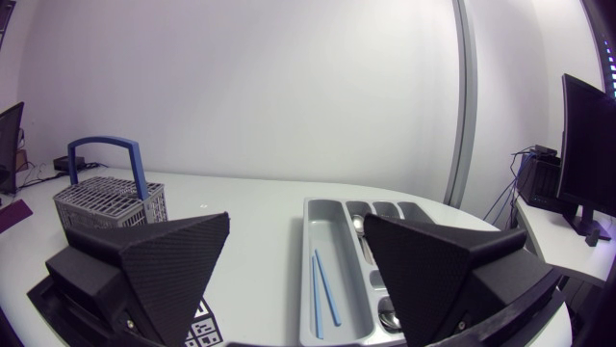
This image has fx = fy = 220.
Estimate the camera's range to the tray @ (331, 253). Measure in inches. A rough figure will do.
15 inches
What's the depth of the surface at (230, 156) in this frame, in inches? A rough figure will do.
31 inches
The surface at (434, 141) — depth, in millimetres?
804 millimetres
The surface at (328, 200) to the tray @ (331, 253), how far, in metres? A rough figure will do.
0.14 metres
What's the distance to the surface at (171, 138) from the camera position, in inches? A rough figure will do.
30 inches
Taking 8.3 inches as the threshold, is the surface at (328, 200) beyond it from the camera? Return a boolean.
true
